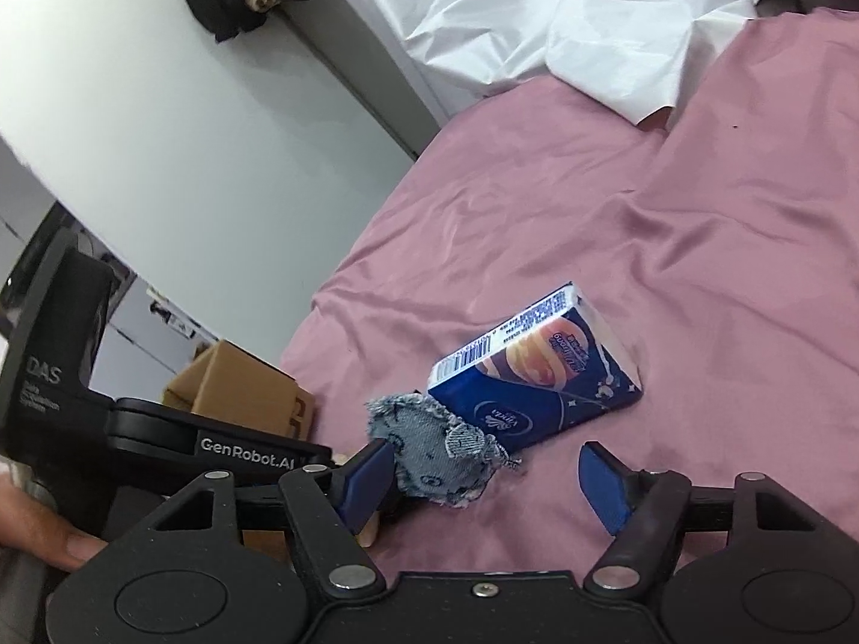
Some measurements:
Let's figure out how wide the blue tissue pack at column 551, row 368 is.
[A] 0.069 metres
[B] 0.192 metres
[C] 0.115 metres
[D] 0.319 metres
[A]
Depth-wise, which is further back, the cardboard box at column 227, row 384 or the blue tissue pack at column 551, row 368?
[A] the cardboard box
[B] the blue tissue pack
[A]
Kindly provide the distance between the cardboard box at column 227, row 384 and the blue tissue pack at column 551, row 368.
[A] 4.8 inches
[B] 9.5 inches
[B]
